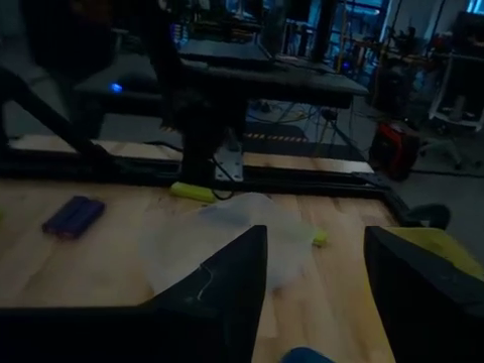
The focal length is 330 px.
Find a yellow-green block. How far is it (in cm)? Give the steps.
Location: (193, 192)
Edge pixels: (170, 187), (214, 196)
Size in the image = sqrt((214 - 170)**2 + (196 - 187)**2) = 45 px
Physical size ~ 7.6 cm
Distance from the camera = focal length * physical size / size in the image = 330 * 7.6 / 45 = 55.7 cm
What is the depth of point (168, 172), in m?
0.59
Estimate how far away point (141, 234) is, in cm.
45.9
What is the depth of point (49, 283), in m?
0.36
